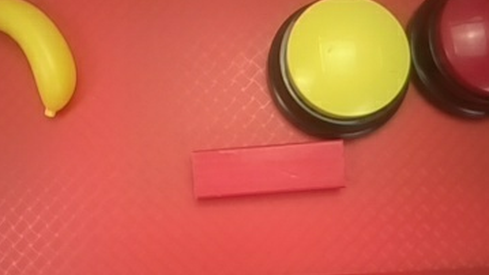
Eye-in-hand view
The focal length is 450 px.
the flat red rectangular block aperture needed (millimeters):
30
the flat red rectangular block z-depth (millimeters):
287
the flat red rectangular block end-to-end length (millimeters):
97
